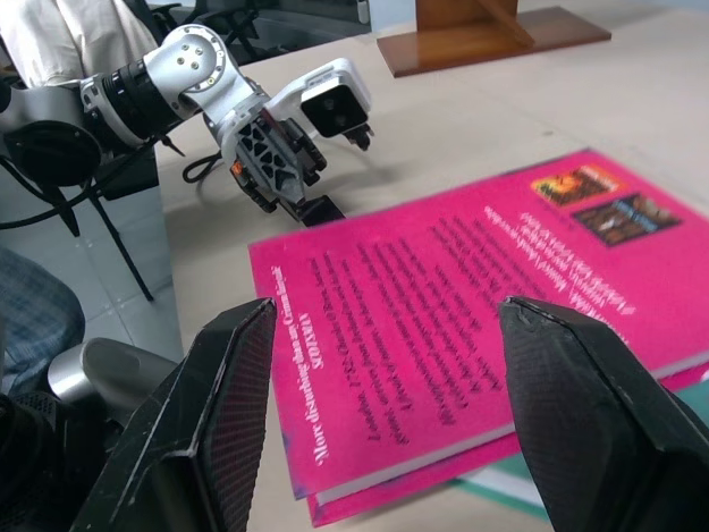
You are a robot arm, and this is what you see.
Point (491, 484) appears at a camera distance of 199mm.
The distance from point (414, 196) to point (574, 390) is 322mm.
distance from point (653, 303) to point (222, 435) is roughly 206mm
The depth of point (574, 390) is 68mm.
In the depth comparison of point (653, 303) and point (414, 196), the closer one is point (653, 303).
